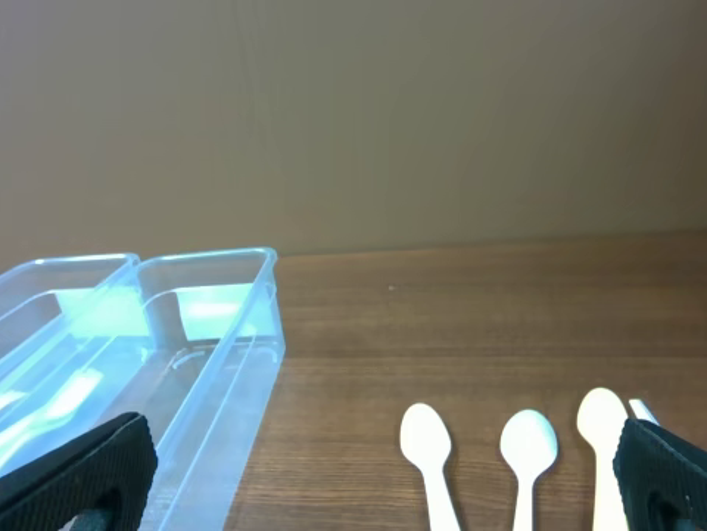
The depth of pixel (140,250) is 27.5 in.
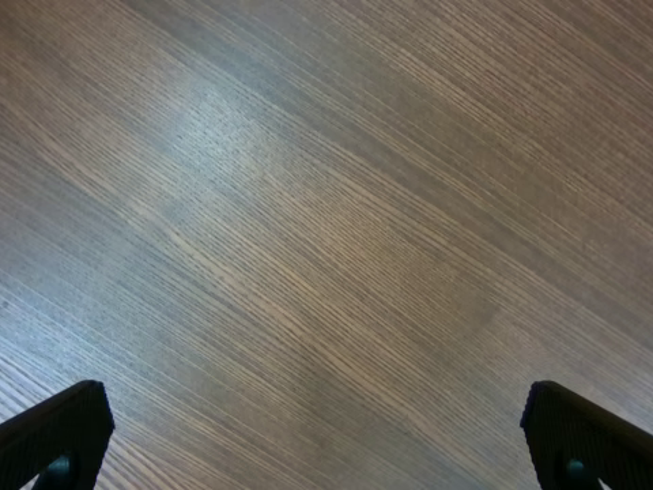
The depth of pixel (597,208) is 11.3 in.
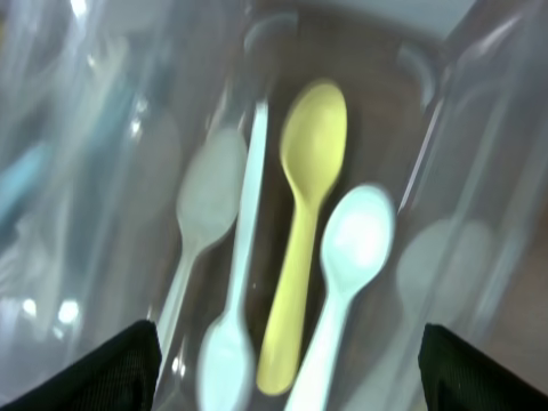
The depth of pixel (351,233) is 7.5 in.
